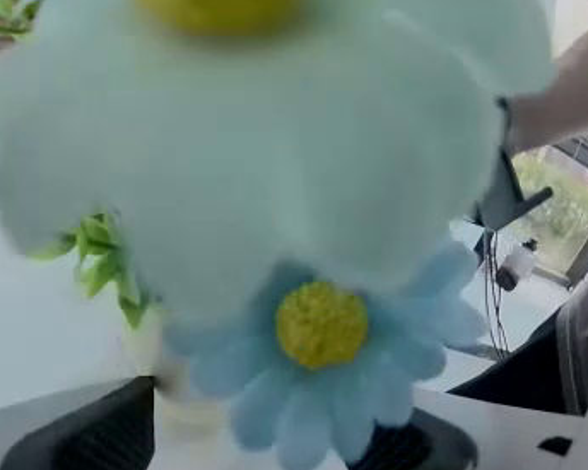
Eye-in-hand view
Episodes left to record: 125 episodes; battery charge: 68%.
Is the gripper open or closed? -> The gripper looks open, with its two dark fingers apart.
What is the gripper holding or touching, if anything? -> The flowers hide part of the view, so it isn't clear whether the gripper is holding or touching anything.
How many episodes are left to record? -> There are 125 episodes left to record.
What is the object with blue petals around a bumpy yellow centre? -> It is a daisy-like flower, which looks artificial.
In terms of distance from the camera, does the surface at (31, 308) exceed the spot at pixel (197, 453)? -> Yes
